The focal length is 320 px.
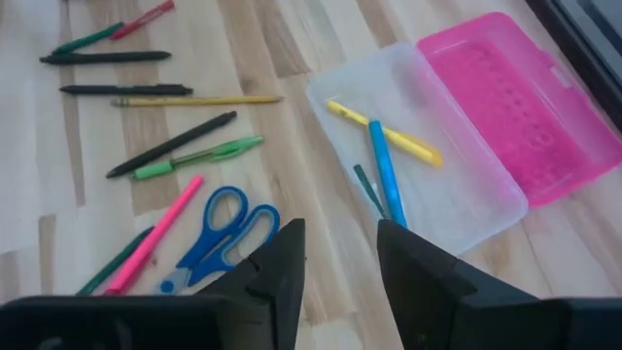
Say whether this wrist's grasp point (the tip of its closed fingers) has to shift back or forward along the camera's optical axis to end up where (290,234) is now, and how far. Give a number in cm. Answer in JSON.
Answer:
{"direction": "back", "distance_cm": 1.9}

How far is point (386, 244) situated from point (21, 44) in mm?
490

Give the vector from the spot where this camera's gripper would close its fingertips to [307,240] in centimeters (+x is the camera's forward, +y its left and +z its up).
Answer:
(19.5, 1.5, -4.2)

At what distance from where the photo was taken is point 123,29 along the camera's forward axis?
0.380m

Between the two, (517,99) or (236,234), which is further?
(517,99)

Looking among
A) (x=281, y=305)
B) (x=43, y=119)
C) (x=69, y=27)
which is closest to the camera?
(x=281, y=305)

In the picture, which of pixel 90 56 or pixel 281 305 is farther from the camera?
pixel 90 56

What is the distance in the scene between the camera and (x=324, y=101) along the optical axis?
357 mm

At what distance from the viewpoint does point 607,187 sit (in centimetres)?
33.6

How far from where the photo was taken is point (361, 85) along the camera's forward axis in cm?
36.6

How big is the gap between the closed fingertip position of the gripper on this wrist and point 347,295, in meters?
0.203

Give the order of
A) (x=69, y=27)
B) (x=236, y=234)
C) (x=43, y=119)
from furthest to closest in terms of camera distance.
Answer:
(x=69, y=27), (x=43, y=119), (x=236, y=234)

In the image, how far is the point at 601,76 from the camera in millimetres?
369

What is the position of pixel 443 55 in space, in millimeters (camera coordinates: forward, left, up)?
(380, -159, 147)

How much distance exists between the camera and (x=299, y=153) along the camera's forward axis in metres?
0.336

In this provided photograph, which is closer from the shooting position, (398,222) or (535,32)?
(398,222)

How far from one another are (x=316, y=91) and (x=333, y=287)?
212mm

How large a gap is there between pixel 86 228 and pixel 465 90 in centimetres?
42.8

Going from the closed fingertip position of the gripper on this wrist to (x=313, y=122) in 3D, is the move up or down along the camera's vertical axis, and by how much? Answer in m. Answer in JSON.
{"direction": "up", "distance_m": 0.078}

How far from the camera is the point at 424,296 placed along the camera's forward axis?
0.071 meters

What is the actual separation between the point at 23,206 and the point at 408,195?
37.9cm

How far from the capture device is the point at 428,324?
0.070 m

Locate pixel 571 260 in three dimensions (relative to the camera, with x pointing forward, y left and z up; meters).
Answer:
(0.309, -0.257, -0.082)

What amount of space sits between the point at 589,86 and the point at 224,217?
452 millimetres

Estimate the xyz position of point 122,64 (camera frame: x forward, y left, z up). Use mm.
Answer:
(366, 221, 132)

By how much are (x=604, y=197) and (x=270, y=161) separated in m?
0.356

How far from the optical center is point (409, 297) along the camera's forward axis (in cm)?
7.9
